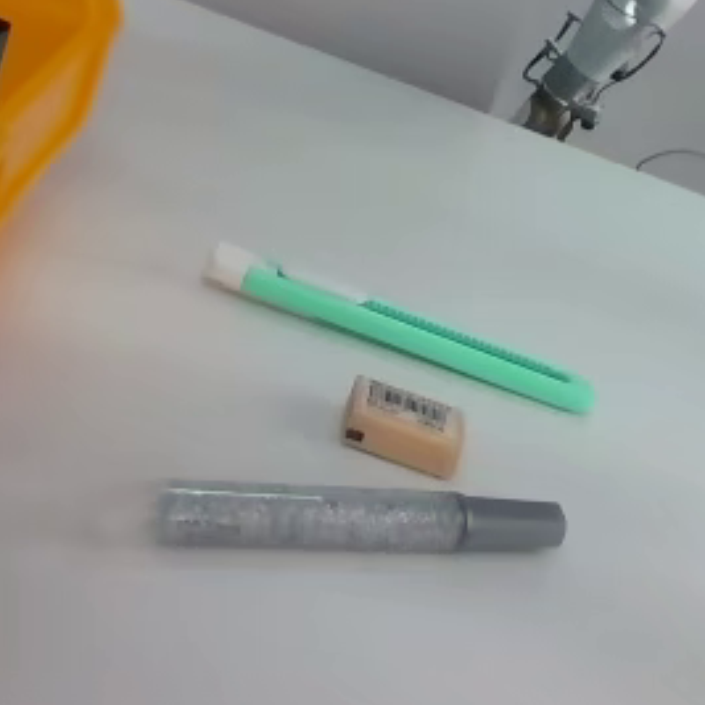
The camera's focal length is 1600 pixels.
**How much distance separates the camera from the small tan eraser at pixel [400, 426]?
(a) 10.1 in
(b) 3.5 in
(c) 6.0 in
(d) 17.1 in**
d

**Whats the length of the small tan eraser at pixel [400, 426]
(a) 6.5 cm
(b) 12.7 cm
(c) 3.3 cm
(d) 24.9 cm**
c

